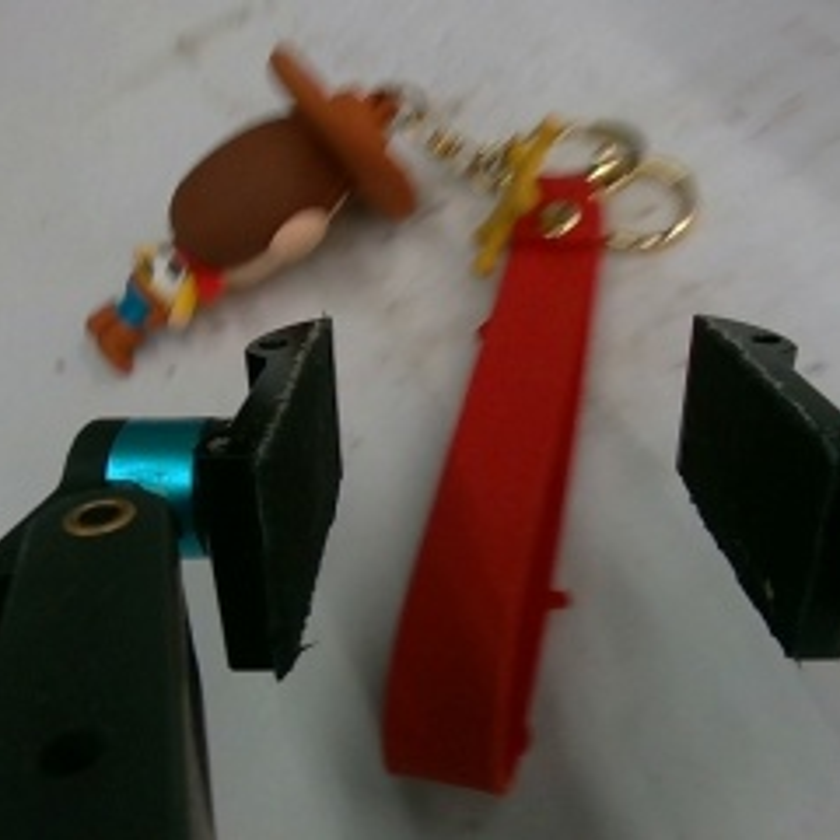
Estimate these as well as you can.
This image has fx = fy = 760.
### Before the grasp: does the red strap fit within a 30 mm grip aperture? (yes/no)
yes

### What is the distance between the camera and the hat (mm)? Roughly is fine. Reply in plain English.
The hat has a depth from the camera of 137 mm.

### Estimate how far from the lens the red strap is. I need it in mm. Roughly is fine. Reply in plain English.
The red strap has a depth from the camera of 112 mm.

